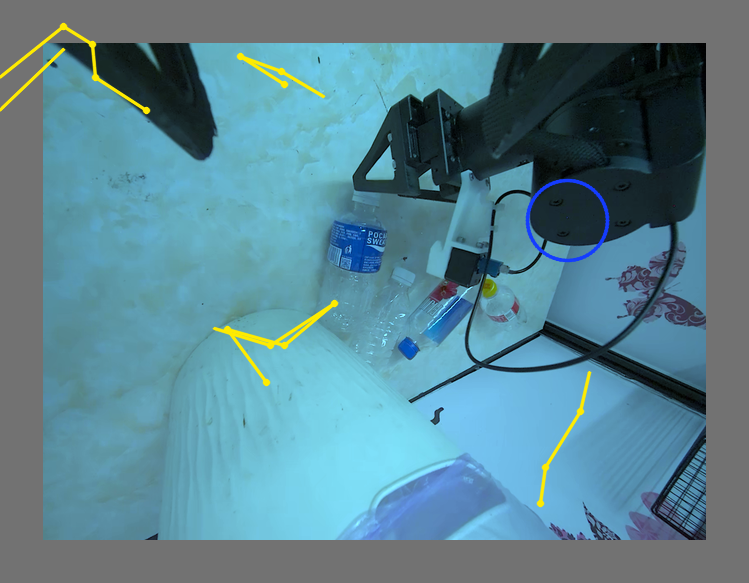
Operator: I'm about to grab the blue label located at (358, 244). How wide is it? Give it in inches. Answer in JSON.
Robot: {"value_in": 2.4}
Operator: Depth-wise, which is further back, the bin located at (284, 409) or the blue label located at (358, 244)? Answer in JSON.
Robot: {"value": "blue label"}
